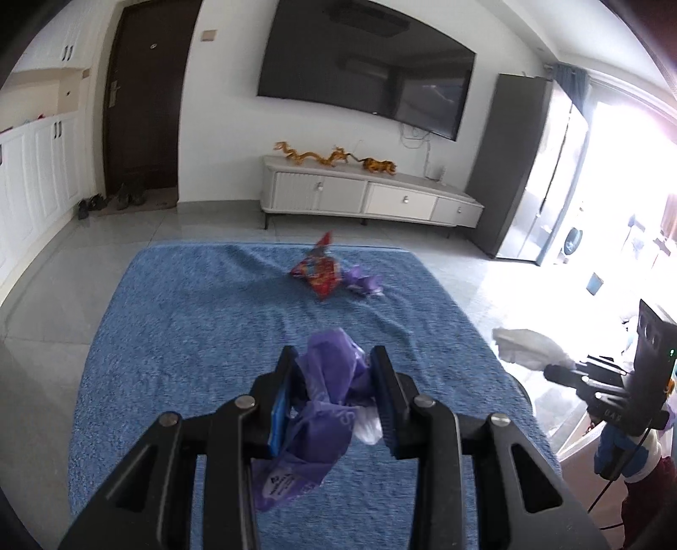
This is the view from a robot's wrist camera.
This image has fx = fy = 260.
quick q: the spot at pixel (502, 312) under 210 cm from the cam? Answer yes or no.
yes
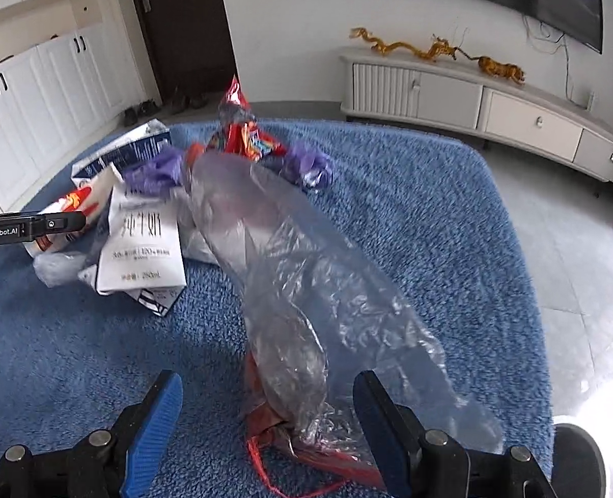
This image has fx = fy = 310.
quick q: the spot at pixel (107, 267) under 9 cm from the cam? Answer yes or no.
no
